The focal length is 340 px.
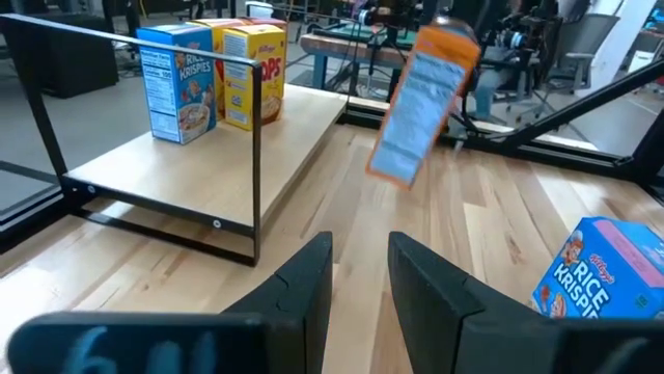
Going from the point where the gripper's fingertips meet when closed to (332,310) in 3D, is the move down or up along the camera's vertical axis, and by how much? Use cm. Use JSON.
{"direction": "down", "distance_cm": 7.9}

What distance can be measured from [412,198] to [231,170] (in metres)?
0.229

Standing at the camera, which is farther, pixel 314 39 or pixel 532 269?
pixel 314 39

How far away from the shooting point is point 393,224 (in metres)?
0.388

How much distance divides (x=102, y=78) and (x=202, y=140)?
10.821ft

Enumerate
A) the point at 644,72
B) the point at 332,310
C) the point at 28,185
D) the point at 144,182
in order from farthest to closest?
1. the point at 28,185
2. the point at 644,72
3. the point at 144,182
4. the point at 332,310

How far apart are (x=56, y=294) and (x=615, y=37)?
4710 mm

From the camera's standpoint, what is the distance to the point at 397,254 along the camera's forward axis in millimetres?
93

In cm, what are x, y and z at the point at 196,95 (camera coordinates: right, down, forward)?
(-16.1, -11.1, 39.2)

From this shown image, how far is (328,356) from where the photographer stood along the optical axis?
0.239 metres

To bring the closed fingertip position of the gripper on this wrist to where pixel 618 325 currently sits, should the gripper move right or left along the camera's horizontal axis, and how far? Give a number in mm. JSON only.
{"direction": "right", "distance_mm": 20}

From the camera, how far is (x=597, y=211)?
477 millimetres

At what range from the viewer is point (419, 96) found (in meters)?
0.251

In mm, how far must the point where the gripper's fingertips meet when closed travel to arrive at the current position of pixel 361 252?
235

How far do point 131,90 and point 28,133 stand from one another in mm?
993

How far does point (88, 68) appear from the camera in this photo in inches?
110.55

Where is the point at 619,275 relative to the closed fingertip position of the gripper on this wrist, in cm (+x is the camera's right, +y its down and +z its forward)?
(14.6, 2.8, 7.3)

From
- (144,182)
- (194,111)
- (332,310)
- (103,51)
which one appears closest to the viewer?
(332,310)

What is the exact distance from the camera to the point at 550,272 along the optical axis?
243mm

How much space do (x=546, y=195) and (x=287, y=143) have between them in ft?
1.270

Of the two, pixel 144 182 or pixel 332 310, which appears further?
pixel 144 182

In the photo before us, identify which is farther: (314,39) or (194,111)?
(314,39)

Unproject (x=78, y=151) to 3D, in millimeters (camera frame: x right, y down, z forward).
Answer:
(-1592, -242, 2069)

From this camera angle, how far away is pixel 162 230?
1.080ft

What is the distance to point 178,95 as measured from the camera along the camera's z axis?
0.362 metres

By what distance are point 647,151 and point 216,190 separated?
2.223 ft

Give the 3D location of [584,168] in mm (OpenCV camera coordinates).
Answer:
(443, -38, 590)
